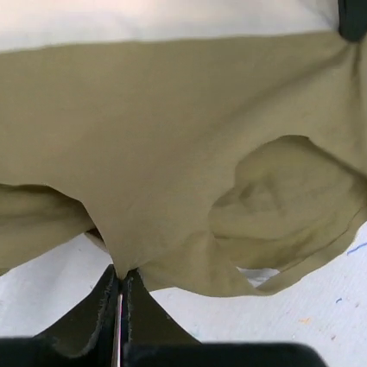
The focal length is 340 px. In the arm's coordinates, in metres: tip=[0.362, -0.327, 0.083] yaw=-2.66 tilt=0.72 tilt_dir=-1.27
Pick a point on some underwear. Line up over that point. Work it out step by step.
Underwear: pixel (138, 147)
Going straight down, the gripper lands at: (114, 240)
Error right in the picture: about 0.016 m
Error up in the picture: about 0.054 m
Picture right, in the arm's axes = (cos(yaw), sin(yaw)) = (cos(-2.66), sin(-2.66)) = (-0.886, -0.463)
Picture up, in the arm's axes = (-sin(yaw), cos(yaw)) = (0.463, -0.886)
Move = error right * picture right + error up * picture up = 0.016 * (-0.886, -0.463) + 0.054 * (0.463, -0.886) = (0.011, -0.055) m
Goal = tip + move = (0.362, -0.327) + (0.011, -0.055) = (0.373, -0.382) m
Length of the move = sqrt(0.011^2 + (-0.055)^2) = 0.056 m
Lined up before moving (within 0.02 m)? 0.056 >= 0.02, so no
